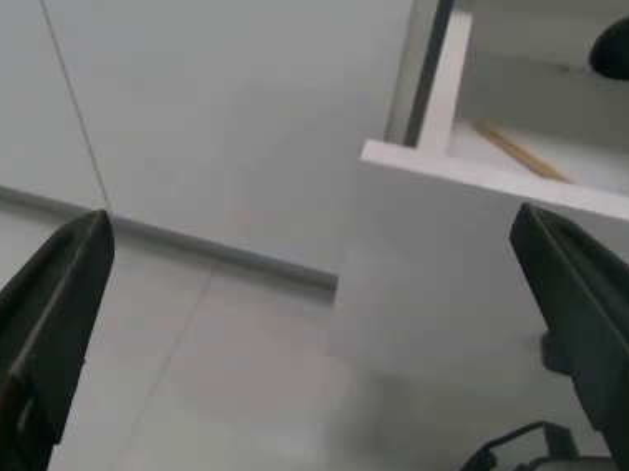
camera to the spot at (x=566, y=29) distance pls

Roughly 0.654 m from the viewpoint.

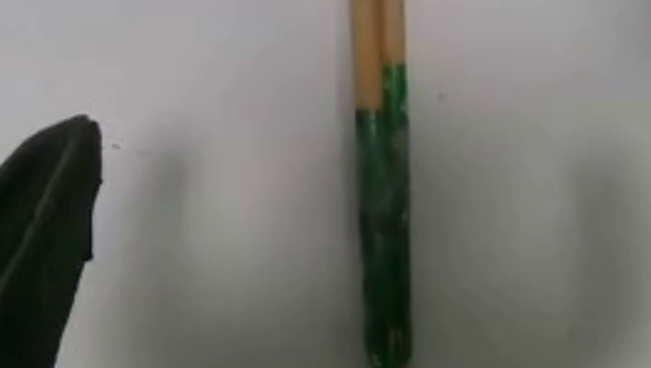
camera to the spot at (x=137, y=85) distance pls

Roughly 0.194 m from the viewpoint.

